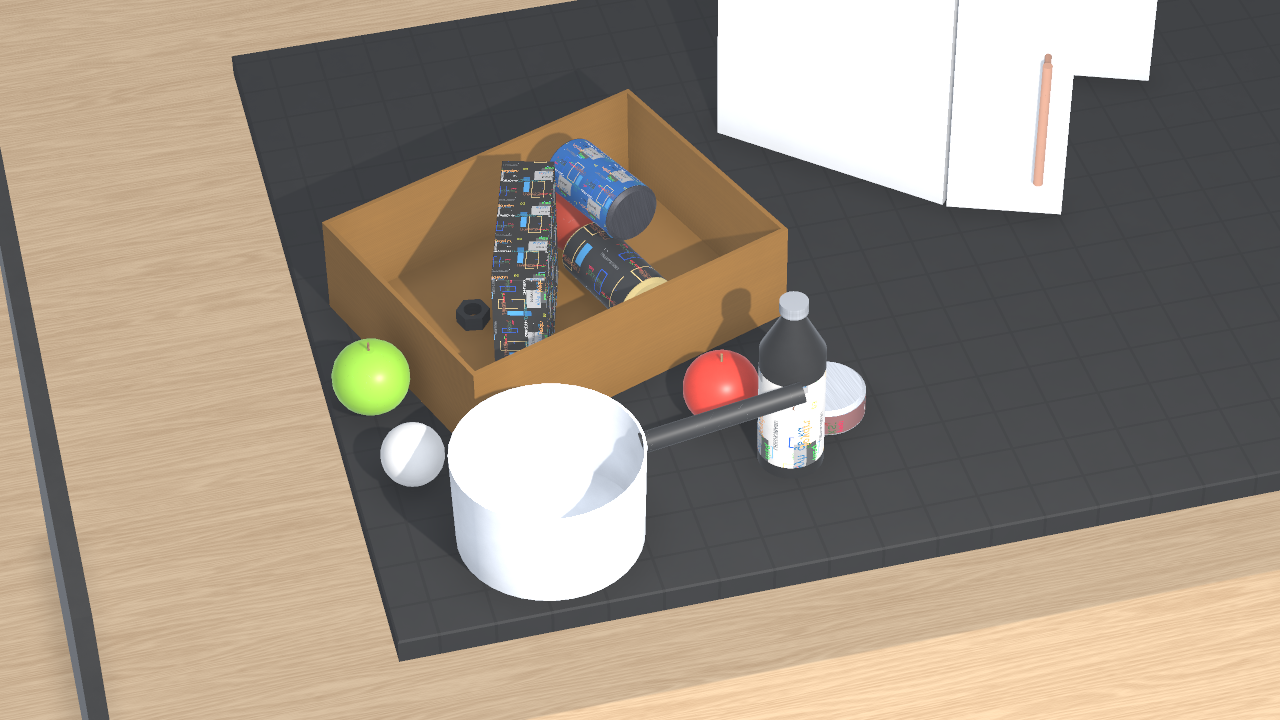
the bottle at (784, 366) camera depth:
3.6 m.
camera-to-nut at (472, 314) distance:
3.8 m.
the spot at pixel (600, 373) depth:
3.7 m.
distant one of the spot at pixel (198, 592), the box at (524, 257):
The spot at pixel (198, 592).
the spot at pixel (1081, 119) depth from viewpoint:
4.1 m.
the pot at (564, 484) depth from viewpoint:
3.6 m.
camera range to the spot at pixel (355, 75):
4.2 m.
